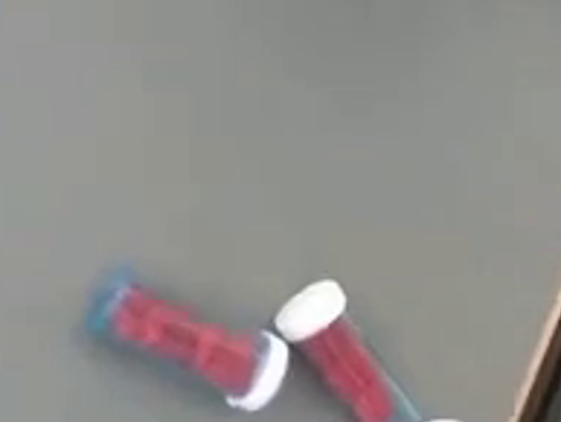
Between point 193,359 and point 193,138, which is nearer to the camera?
point 193,359

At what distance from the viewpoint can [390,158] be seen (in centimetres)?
38.5

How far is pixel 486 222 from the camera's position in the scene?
1.347 feet

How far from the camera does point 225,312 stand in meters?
0.329

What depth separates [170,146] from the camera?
0.330 m

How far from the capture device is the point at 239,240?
338 millimetres

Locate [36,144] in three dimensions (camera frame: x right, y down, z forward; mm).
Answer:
(-75, -20, 303)

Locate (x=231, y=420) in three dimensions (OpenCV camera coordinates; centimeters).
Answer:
(-1.7, 7.2, 32.1)

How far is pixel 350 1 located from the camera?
389mm

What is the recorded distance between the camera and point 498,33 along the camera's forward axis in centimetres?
43.6

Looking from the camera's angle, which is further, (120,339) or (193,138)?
(193,138)

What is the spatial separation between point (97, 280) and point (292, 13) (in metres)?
0.133

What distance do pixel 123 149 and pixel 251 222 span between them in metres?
0.053

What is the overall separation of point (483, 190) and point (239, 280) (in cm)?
13.4

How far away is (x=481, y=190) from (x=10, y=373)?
0.220 meters

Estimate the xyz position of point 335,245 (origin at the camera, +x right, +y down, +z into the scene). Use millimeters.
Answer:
(21, 14, 361)

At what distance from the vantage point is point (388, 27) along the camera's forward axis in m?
0.399

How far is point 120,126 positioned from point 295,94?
75 millimetres

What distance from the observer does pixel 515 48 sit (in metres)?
0.443

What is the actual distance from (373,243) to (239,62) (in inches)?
3.35
